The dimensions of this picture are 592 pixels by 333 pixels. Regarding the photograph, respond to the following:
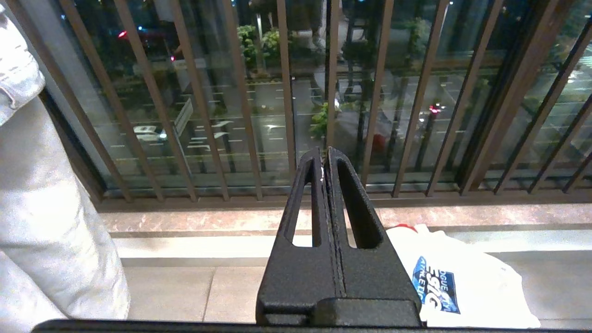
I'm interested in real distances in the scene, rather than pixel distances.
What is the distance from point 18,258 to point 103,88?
1.776 feet

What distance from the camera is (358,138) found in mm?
994

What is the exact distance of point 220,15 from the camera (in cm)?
73.9

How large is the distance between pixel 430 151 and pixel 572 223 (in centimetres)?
59.1

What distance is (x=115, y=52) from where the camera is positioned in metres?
0.815

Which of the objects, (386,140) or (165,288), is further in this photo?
(165,288)

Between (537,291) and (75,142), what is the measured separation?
5.967ft

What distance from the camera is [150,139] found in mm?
1019

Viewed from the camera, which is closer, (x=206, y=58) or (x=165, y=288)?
(x=206, y=58)

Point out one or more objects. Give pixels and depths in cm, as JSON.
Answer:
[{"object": "garment", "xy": [457, 278], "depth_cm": 87.7}, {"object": "dark railing bars", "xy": [286, 92], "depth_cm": 87.0}]

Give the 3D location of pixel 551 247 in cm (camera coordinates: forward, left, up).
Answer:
(121.5, -104.4, -31.8)

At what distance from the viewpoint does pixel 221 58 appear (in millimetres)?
813

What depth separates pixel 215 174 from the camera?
112.1cm

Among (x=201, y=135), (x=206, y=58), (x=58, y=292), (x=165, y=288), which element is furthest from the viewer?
(x=165, y=288)

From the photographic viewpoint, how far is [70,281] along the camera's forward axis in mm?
605

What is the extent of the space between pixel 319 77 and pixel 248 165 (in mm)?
413

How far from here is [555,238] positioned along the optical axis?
118.2cm

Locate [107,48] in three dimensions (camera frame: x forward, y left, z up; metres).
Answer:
(0.809, 0.497, 0.323)
